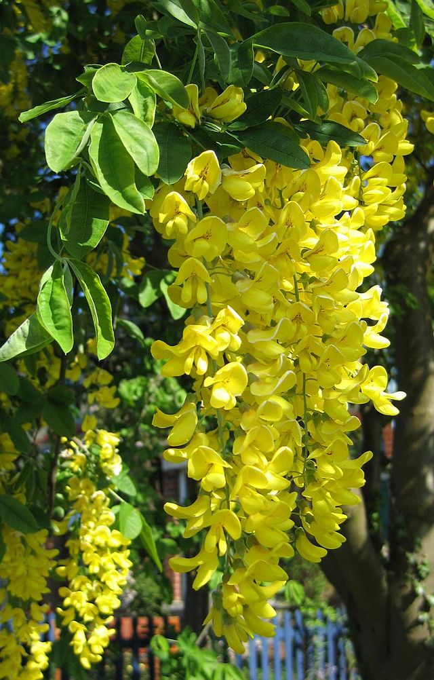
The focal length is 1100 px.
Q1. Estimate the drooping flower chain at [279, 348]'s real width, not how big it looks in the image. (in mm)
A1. Just about 104 mm.

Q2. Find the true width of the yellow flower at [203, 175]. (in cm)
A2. I'd say 1.5 cm.

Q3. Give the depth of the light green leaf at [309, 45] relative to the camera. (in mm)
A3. About 480 mm.

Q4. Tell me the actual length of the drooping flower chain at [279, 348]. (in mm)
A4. 268 mm or so.

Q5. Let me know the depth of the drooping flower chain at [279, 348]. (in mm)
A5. Looks like 441 mm.

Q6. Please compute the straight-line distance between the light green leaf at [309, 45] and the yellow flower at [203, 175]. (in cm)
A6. approx 8.4 cm

